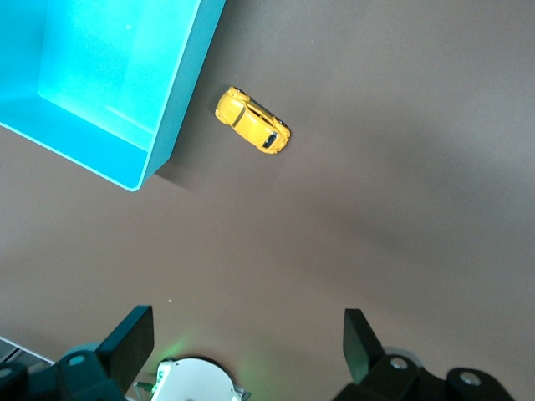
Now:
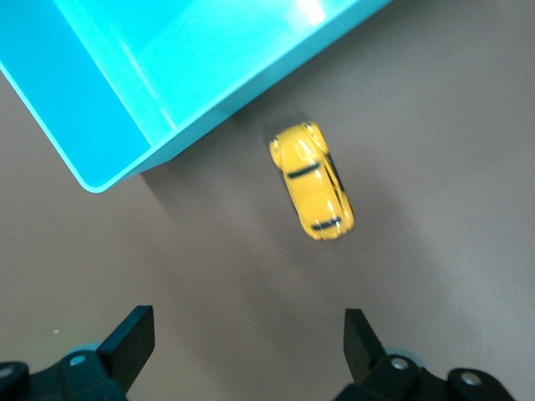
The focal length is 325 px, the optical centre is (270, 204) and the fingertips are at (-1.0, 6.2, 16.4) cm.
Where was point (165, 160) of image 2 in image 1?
[167, 159]
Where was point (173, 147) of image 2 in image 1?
[162, 147]
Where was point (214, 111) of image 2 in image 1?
[169, 110]
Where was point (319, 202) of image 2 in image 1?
[256, 129]
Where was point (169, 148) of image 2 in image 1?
[159, 148]
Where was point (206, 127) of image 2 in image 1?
[173, 125]
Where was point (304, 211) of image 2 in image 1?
[253, 140]
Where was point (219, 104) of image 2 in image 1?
[169, 103]
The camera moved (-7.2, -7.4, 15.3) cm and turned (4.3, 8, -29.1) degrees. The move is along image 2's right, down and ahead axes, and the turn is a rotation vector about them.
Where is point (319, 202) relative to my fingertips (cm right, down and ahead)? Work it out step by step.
In image 1: (256, 129)
Lens distortion: small
Corrected for the turn = (256, 129) rotated by (-4.3, -8, 29.1) degrees = (245, 144)
Shift in x = 245 - 319 = -74 px
Pixels from centre = 245 - 270 = -25 px
Depth = (focal length * move right - pixels from centre * move ahead) / shift = (325 * (-7.2) - (-25) * 15.3) / (-74) = (-2340 - (-382.5)) / (-74) = -1957.5 / (-74) = 26.5 cm
Right of the camera = (x - centre x) * depth / focal length = (319 - 270) * 26.5 / 325 = 4.0 cm
Down from the camera = (y - centre y) * depth / focal length = (202 - 204) * 26.5 / 325 = -0.2 cm
Offset = (right, down, depth) - fingertips = (4.0, -0.2, 26.5) - (-1.0, 6.2, 16.4) = (5.0, -6.4, 10.1) cm
Between the fingers? no
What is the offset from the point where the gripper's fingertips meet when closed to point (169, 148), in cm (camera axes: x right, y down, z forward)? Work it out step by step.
In image 1: (159, 148)
Lens distortion: small
Corrected for the turn = (159, 148) rotated by (-4.3, -8, 29.1) degrees = (148, 110)
Shift in y = 110 - 148 = -38 px
Pixels from centre = 110 - 204 = -94 px
Depth = (focal length * move down - pixels from centre * move ahead) / shift = (325 * (-7.4) - (-94) * 15.3) / (-38) = (-2405 - (-1438.2)) / (-38) = -966.8 / (-38) = 25.4 cm
Right of the camera = (x - centre x) * depth / focal length = (169 - 270) * 25.4 / 325 = -7.9 cm
Down from the camera = (y - centre y) * depth / focal length = (148 - 204) * 25.4 / 325 = -4.4 cm
Offset = (right, down, depth) - fingertips = (-7.9, -4.4, 25.4) - (-1.0, 6.2, 16.4) = (-6.9, -10.6, 9.0) cm
Between the fingers? no
